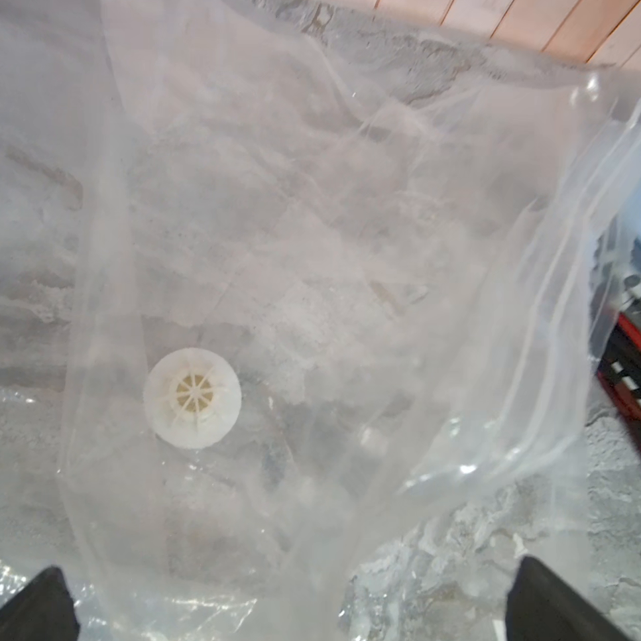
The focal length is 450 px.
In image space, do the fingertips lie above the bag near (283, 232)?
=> no
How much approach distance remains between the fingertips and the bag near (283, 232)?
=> approximately 244 mm
